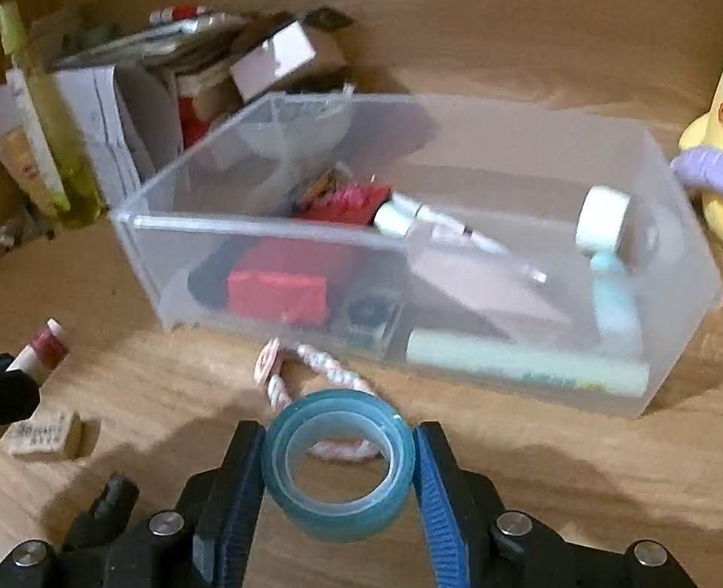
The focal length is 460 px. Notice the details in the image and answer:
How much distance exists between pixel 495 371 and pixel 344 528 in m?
0.11

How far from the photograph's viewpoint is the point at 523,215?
0.30 metres

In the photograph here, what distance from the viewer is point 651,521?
0.456ft

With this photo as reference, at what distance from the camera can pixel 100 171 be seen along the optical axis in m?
0.35

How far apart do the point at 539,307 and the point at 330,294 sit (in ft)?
0.27

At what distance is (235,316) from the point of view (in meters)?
0.23

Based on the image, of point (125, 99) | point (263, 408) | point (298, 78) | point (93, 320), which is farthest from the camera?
point (298, 78)

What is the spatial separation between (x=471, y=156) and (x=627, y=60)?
0.17 meters

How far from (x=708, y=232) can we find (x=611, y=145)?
116 millimetres

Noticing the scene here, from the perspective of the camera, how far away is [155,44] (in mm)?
286

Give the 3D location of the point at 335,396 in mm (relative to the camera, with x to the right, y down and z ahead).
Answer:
(-7, 27, 121)

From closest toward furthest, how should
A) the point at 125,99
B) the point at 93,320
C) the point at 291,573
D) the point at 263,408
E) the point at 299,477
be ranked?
the point at 291,573
the point at 299,477
the point at 263,408
the point at 93,320
the point at 125,99

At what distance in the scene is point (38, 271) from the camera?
31.9 centimetres

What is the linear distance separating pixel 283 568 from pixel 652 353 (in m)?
0.16

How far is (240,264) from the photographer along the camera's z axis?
0.639 feet

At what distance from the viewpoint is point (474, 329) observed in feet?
0.58

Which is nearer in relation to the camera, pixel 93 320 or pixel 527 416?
pixel 527 416

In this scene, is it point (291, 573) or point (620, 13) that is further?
point (620, 13)

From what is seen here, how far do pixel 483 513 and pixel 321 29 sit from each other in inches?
15.06

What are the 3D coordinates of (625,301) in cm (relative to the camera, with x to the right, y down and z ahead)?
(9.1, 0.1, 14.1)

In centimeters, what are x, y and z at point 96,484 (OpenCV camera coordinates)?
(-11.9, 8.5, 17.3)

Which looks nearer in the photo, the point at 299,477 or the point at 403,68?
the point at 299,477

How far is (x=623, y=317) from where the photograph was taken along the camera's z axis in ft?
0.48
